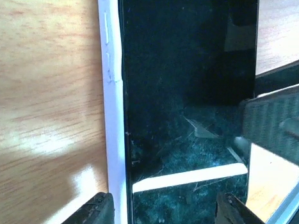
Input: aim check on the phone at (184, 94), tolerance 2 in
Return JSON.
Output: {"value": true}
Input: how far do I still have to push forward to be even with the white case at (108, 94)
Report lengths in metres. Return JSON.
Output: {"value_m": 0.022}
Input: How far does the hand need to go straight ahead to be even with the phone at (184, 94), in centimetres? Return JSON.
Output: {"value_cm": 3.5}
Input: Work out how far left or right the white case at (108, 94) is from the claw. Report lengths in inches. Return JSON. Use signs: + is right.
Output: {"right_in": -0.9}
